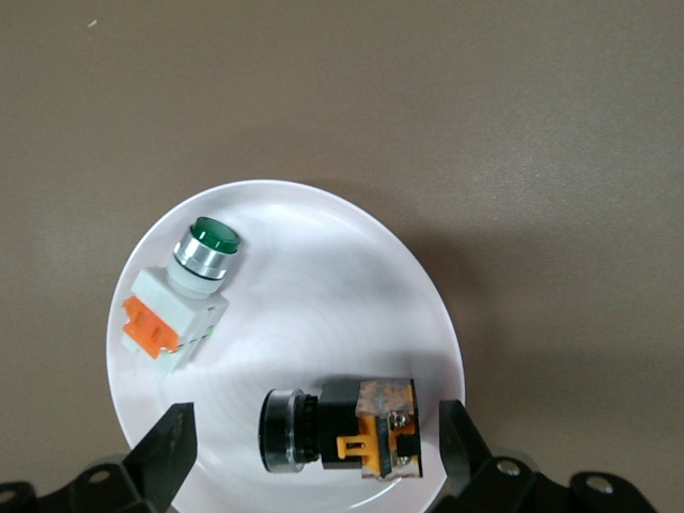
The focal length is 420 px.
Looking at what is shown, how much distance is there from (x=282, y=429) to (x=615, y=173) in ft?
0.56

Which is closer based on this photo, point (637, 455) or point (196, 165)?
point (637, 455)

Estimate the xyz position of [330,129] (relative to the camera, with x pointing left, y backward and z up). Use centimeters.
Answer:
(0.6, -19.6, 6.1)

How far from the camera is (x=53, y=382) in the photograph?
0.26 metres

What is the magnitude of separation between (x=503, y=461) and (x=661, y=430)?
107mm

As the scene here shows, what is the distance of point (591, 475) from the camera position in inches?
3.89

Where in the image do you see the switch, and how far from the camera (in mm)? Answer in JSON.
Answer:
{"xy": [342, 429], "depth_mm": 166}

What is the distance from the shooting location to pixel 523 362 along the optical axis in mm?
180

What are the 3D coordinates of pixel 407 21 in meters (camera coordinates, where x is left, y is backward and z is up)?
(-0.028, -0.182, 0.105)

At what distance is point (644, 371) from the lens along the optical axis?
0.545ft

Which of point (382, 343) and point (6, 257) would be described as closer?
point (382, 343)

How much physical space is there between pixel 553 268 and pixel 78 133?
0.864 feet

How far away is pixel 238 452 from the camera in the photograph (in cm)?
22.3

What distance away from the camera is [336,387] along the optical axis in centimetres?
19.0

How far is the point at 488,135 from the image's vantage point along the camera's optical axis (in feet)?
0.58

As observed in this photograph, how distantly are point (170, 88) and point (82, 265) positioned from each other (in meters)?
0.12

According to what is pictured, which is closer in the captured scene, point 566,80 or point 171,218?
point 566,80

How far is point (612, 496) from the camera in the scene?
0.09 metres
